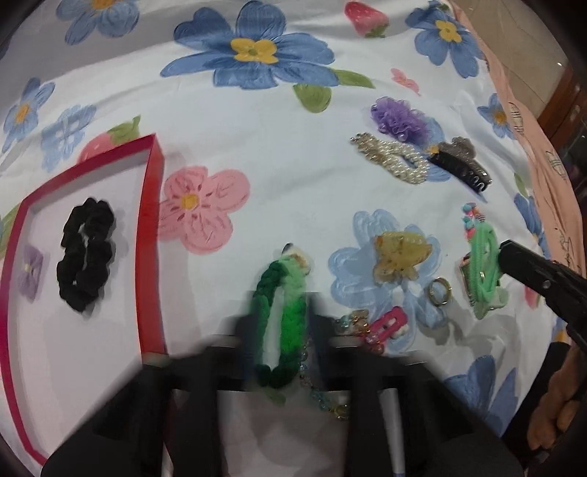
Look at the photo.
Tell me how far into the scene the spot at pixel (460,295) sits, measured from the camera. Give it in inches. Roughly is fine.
6 in

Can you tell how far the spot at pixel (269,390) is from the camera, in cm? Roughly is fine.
11 cm

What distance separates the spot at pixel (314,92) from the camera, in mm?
233 mm

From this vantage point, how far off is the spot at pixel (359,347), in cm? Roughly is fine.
8 cm

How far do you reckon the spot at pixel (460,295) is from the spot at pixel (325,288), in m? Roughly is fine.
0.13 m

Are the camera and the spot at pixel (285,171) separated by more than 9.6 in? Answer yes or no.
no

